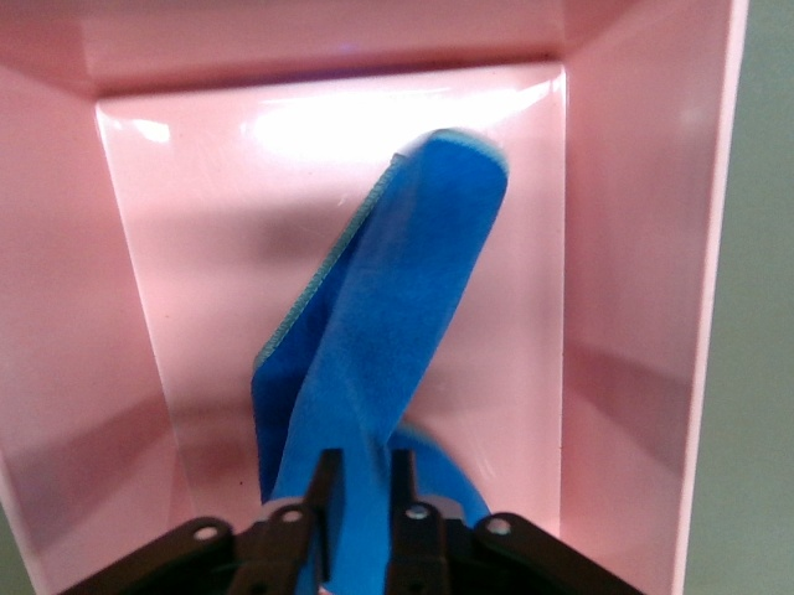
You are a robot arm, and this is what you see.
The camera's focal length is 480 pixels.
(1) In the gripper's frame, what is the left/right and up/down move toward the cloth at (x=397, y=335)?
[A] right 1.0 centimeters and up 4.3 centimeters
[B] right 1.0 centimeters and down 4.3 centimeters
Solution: A
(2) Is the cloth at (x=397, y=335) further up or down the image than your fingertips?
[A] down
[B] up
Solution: B
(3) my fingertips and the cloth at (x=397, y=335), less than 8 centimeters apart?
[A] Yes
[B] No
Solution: A
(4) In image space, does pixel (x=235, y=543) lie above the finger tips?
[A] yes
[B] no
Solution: B
